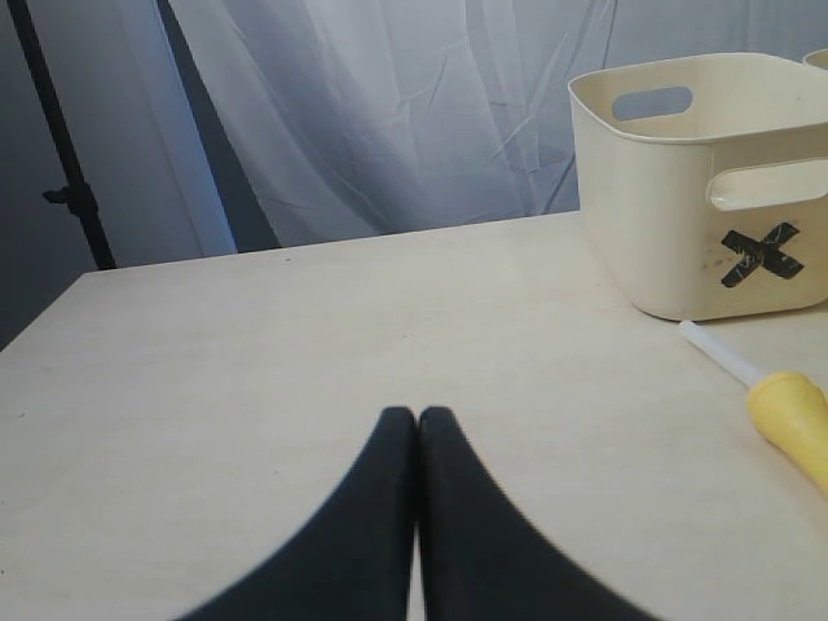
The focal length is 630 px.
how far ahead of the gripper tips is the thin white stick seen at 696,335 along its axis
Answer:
309 mm
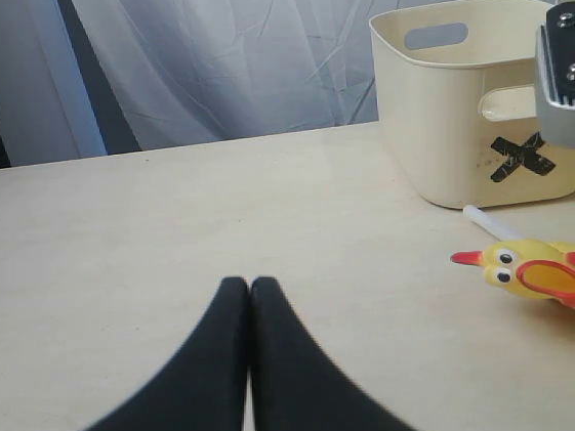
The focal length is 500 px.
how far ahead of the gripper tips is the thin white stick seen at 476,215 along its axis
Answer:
313 mm
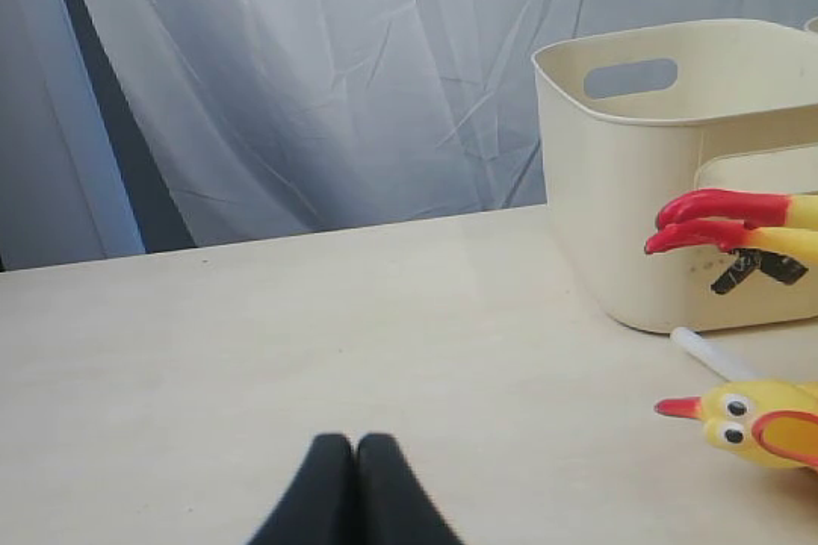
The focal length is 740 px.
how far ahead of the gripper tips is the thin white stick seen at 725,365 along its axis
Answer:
291 mm
